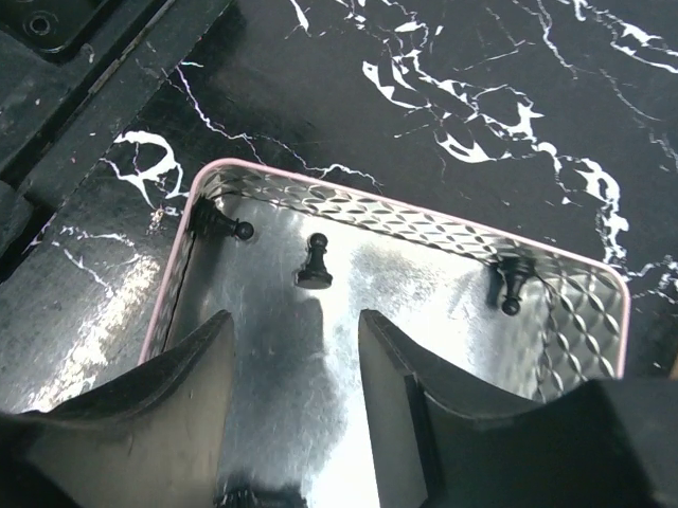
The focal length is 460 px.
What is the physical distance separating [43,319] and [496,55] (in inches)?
9.91

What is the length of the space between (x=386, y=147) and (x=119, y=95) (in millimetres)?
130

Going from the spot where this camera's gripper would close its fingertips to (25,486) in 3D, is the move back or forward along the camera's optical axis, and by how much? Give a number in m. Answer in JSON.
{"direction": "back", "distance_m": 0.109}

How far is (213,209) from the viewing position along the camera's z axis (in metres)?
0.19

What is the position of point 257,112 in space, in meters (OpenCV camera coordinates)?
(-0.039, -0.067, 0.215)

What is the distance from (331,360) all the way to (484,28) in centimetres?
18.9

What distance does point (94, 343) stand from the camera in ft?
0.61

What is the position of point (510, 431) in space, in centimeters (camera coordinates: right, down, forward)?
(1.7, 1.7, 4.6)

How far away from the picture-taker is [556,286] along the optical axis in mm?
218

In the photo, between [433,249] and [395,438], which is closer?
[395,438]

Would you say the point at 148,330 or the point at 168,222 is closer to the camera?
the point at 148,330

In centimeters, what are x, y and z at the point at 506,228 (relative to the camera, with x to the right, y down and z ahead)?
(8.2, -1.3, 23.4)

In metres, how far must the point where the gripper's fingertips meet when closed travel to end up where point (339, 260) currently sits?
0.06

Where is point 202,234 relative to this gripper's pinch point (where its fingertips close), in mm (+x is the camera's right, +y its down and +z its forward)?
(-45, -29, 46)

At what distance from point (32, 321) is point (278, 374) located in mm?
106

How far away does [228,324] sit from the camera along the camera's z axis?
5.26 inches

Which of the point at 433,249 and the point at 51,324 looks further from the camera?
the point at 433,249

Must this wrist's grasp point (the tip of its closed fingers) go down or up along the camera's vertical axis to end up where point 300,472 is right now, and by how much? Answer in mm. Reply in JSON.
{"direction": "down", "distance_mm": 72}

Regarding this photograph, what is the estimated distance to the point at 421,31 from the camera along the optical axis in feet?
0.78

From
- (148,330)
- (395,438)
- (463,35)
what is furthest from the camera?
(463,35)

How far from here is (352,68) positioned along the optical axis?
0.23 m

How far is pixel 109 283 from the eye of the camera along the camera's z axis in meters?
0.19

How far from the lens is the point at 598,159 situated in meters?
0.25

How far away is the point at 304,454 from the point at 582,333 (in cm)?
12.8

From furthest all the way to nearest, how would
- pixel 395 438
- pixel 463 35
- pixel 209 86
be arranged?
pixel 463 35 > pixel 209 86 > pixel 395 438

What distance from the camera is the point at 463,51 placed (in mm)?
242

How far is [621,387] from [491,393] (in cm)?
4.6
